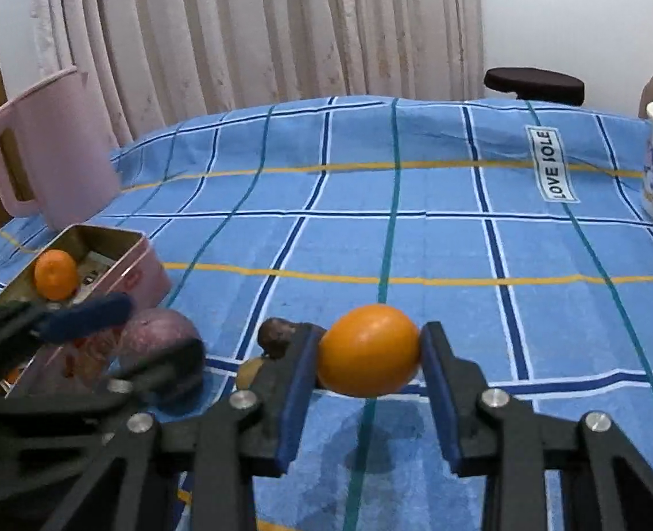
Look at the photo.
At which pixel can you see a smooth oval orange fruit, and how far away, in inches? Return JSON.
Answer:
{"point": [368, 350], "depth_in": 4.4}
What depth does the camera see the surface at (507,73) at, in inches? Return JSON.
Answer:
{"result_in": 64.0}
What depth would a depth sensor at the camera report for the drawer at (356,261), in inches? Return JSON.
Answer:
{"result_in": null}
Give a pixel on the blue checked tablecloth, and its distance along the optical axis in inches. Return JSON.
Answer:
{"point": [492, 252], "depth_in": 8.8}
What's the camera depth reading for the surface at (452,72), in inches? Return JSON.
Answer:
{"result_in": 73.5}
